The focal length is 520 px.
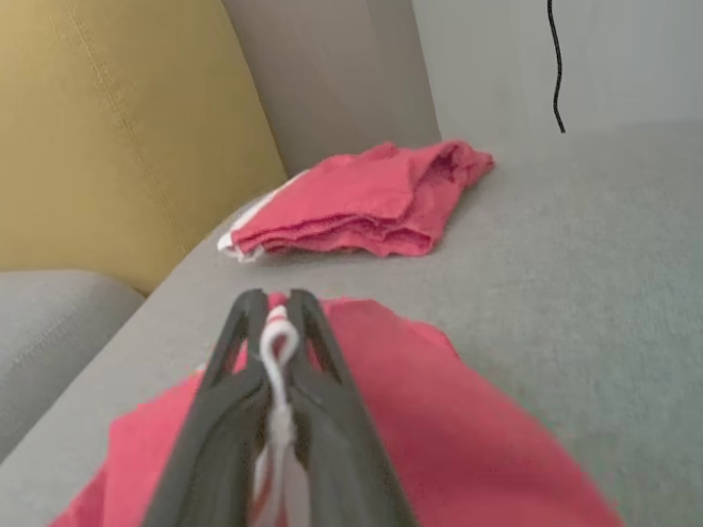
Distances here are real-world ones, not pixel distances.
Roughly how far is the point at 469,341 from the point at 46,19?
0.542 metres

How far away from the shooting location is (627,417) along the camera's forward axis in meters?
0.216

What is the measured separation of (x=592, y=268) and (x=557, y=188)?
105 mm

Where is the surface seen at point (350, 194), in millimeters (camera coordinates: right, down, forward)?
(-1, -48, 364)

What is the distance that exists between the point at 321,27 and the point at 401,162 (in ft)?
1.519

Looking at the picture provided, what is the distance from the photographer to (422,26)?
95.1cm

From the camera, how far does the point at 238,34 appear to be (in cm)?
77.9

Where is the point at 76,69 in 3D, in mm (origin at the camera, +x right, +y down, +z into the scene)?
(-296, -211, 523)

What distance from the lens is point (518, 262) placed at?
319 millimetres

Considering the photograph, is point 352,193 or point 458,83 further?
point 458,83

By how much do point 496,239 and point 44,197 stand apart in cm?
56.8

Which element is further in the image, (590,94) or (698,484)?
(590,94)

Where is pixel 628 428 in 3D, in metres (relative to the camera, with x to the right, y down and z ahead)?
(0.104, 0.063, 0.212)

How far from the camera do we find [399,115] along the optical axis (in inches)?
31.77

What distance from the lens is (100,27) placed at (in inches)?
20.67

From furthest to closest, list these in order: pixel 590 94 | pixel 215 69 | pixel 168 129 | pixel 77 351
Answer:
pixel 590 94 > pixel 215 69 > pixel 168 129 > pixel 77 351

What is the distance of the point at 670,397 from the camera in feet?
0.725

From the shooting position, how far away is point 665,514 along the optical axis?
0.182 m

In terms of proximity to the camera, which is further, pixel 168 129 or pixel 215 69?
pixel 215 69

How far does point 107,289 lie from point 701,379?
0.571 m

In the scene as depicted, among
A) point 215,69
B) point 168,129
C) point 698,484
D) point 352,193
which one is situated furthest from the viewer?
point 215,69

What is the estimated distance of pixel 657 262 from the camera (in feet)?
0.970

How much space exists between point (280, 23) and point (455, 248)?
55.9cm
